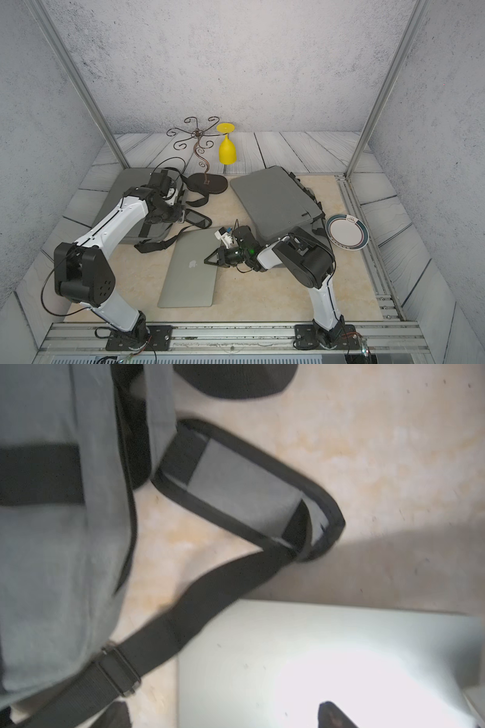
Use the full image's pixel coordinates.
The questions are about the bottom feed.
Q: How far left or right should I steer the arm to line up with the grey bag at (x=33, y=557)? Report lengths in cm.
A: left by 10.8 centimetres
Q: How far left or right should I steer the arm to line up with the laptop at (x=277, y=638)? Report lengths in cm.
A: right by 5.5 centimetres
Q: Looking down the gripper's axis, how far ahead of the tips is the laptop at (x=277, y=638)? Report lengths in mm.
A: 107 millimetres
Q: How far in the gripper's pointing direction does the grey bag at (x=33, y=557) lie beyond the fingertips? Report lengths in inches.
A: 3.1 inches
